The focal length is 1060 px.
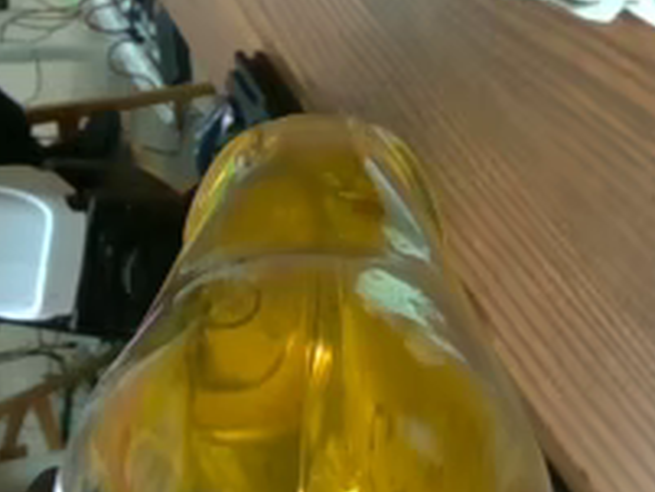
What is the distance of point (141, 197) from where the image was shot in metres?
0.479

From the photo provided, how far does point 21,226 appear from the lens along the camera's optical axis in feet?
1.500

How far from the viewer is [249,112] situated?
0.646m

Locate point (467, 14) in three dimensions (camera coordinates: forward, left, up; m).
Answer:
(0.488, -0.066, 0.109)

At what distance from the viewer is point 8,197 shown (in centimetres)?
45.4

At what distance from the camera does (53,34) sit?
436.9 cm

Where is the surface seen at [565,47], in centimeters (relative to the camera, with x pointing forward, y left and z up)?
(43.6, -9.9, 8.4)

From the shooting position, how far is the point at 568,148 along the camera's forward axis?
1.440 ft

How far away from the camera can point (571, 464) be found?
0.453 metres

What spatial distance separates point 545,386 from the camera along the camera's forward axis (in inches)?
18.20

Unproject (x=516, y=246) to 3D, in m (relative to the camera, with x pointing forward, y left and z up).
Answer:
(0.472, -0.084, 0.001)

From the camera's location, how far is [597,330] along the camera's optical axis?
43.3 centimetres
